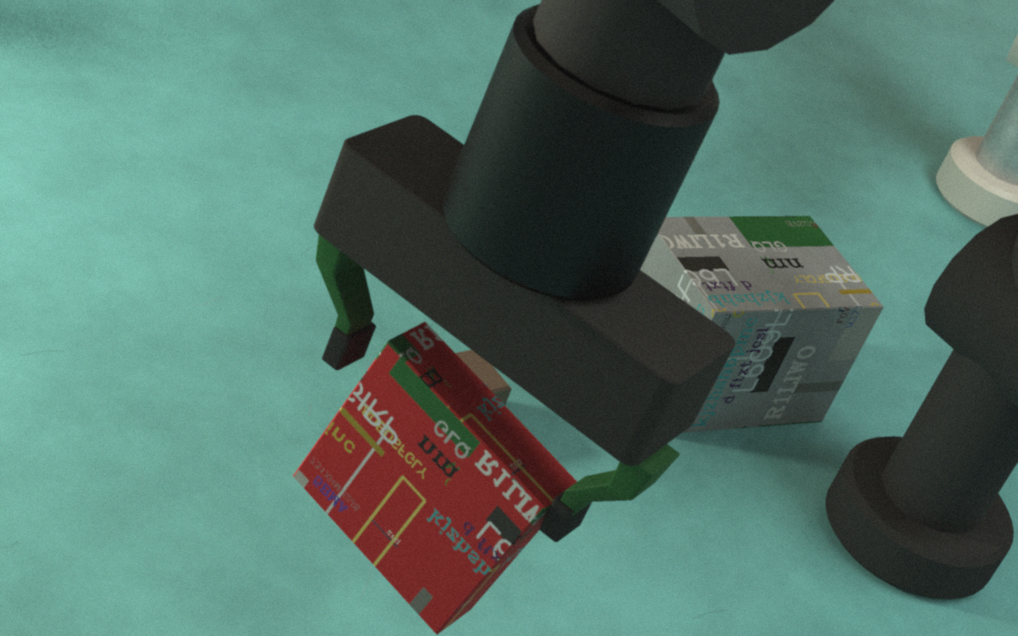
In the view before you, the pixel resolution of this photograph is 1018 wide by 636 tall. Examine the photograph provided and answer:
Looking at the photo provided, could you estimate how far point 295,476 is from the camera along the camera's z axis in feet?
2.486

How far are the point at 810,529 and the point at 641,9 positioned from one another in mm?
573

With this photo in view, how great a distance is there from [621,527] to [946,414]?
0.191 m

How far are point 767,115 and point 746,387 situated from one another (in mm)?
418

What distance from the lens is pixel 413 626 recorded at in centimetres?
94.1

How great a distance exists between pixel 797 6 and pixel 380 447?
0.246m

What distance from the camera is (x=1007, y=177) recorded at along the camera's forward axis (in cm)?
144.2

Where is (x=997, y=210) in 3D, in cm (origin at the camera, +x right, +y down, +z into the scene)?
(37.5, -8.3, 143.7)

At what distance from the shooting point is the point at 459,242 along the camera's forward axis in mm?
659

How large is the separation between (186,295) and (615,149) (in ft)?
1.753

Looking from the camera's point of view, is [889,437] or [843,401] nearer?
[889,437]

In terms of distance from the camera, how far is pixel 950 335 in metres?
1.026

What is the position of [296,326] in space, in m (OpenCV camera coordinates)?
(-0.125, 0.005, 1.099)

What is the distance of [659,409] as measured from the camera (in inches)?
25.01

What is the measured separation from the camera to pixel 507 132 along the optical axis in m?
0.619

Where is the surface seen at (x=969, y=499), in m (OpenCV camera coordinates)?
(0.260, 0.103, 1.061)

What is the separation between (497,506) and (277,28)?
2.408 feet

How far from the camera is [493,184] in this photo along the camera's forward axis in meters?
0.628

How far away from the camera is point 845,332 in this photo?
1.130m

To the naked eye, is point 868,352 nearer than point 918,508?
No

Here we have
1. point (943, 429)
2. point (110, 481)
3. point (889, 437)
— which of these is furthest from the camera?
point (889, 437)

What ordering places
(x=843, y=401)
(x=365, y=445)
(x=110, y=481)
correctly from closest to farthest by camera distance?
(x=365, y=445) < (x=110, y=481) < (x=843, y=401)
